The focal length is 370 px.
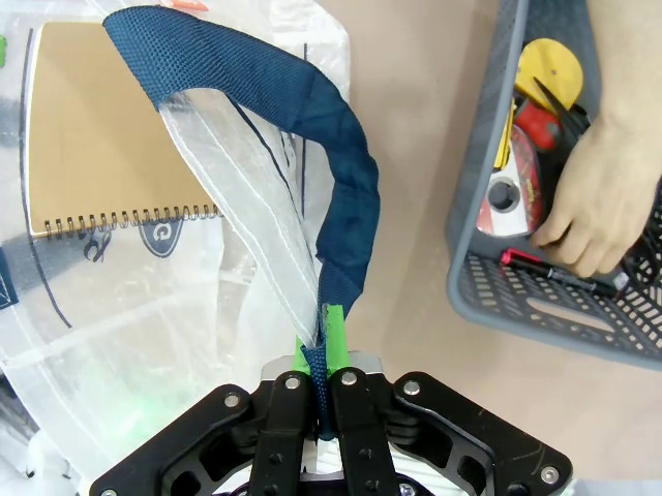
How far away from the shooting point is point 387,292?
34.8 centimetres

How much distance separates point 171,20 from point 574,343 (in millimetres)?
263

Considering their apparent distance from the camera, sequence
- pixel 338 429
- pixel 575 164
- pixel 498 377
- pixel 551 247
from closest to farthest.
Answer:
pixel 338 429 < pixel 575 164 < pixel 551 247 < pixel 498 377

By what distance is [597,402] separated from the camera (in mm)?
334

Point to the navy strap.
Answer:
[311,114]

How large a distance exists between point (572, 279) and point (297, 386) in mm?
308

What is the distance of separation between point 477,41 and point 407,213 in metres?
0.175

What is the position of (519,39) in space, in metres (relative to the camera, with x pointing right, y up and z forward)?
(0.102, 0.117, 0.161)

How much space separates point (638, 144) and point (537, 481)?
0.770ft

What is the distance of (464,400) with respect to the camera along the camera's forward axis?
0.093m

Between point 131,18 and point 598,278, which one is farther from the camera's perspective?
point 598,278

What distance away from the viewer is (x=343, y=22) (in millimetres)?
298

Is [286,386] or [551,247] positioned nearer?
[286,386]

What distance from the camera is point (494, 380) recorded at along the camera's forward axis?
34.9cm

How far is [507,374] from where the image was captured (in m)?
0.346

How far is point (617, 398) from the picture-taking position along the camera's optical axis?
32.9 cm

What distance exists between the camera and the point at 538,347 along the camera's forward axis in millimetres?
333

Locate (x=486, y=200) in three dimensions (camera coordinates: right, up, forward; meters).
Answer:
(0.133, 0.047, 0.300)
